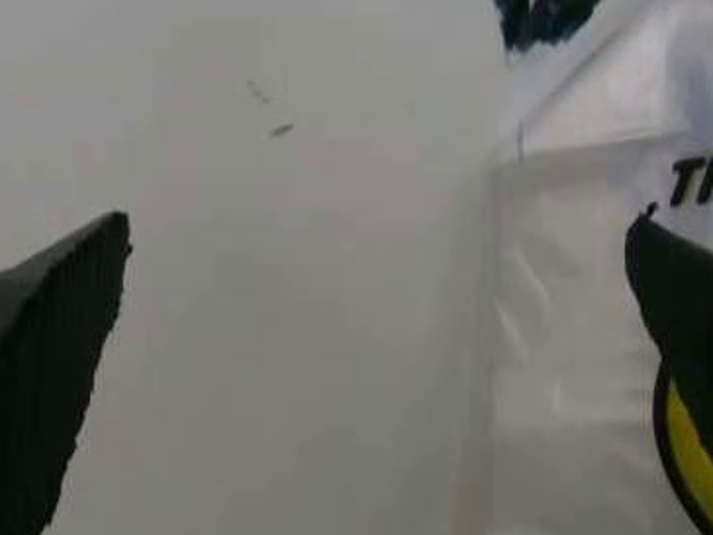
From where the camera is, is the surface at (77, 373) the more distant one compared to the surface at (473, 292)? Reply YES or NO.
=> NO.
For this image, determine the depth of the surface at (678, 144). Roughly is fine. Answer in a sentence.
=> Along the camera's viewing axis, the surface at (678, 144) is 31 centimetres out.
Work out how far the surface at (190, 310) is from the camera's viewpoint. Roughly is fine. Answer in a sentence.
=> The distance from the camera to the surface at (190, 310) comes out to 34 centimetres.
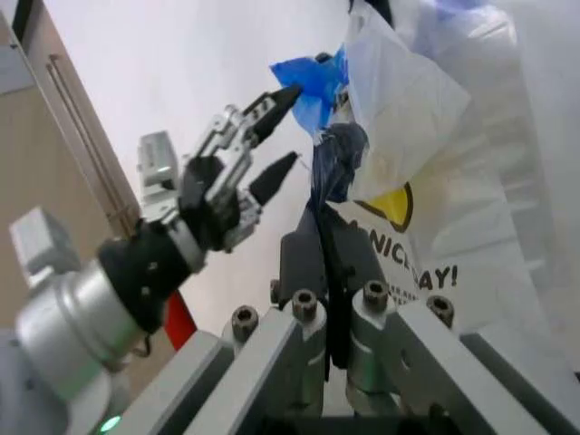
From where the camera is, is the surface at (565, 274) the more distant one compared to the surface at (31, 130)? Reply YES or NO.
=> NO.
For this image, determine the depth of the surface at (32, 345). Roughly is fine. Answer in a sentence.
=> Along the camera's viewing axis, the surface at (32, 345) is 19 centimetres out.
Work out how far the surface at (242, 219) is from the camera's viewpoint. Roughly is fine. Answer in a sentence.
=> The distance from the camera to the surface at (242, 219) comes out to 26 centimetres.
